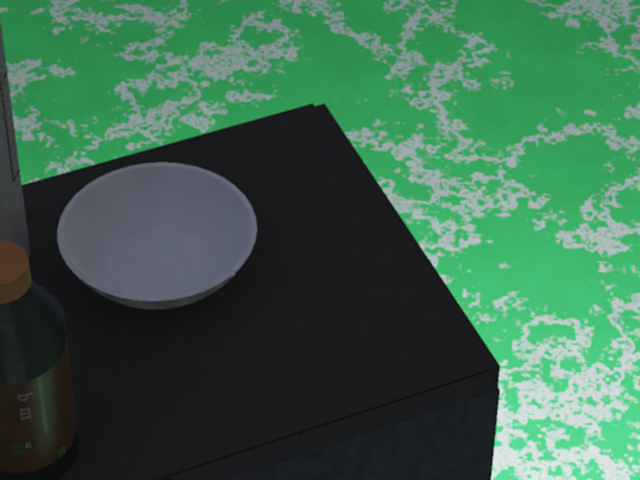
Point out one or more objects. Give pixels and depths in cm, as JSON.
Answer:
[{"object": "bowl", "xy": [157, 234], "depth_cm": 121.1}]

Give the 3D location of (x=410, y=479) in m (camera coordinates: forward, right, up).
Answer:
(1.155, 0.050, -0.131)

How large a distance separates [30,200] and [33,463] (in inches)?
8.60

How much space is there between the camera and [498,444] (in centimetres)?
184.7

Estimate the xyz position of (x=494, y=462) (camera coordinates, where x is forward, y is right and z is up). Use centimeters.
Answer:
(183.2, 15.2, -19.3)

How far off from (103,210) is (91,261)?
0.035 metres

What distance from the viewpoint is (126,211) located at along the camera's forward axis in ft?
3.979

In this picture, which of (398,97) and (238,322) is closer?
(238,322)

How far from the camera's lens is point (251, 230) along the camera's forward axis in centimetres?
117.4

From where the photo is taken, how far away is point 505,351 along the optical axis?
192.6 cm

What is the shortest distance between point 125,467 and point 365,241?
0.692ft

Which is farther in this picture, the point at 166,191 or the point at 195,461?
the point at 166,191

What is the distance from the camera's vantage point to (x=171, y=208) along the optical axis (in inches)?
47.89

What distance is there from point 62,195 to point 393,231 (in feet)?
0.644

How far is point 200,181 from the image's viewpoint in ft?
3.971

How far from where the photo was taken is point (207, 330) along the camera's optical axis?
3.816ft

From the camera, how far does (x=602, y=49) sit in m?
2.239

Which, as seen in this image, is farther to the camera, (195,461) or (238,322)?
(238,322)
